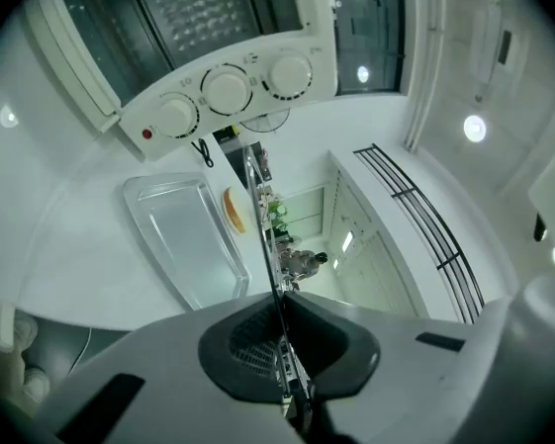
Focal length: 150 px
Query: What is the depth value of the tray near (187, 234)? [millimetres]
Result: 226 mm, roughly.
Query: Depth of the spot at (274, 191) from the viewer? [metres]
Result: It's about 3.984 m away.
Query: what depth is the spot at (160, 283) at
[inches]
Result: 5.7 in, roughly.
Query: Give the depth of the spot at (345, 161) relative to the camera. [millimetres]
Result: Estimated at 2929 mm.
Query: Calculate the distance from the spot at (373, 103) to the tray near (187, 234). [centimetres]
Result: roughly 397.2 cm
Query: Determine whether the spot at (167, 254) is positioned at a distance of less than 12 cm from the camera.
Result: no
